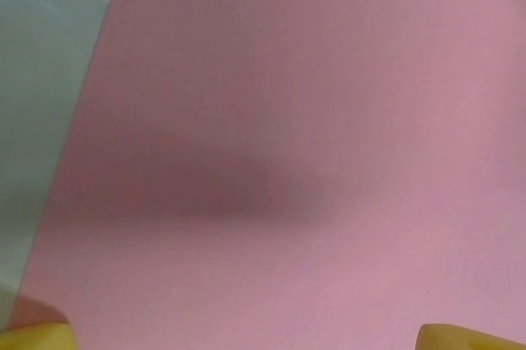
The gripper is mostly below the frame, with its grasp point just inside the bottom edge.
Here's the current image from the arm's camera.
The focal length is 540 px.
What would it take, sideways and vertically, for the arm to point at the pink sheet seen at (x=357, y=91)?
1: 23 millimeters left / 34 millimeters down
2: 23 millimeters right / 34 millimeters up
3: 23 millimeters left / 34 millimeters up
4: 23 millimeters right / 34 millimeters down
2: 23 millimeters right / 34 millimeters up
How much more must the gripper move forward for its fingers to be level with the pink sheet seen at (x=357, y=91)?
1: 35 millimeters
2: 49 millimeters
1: 35 millimeters
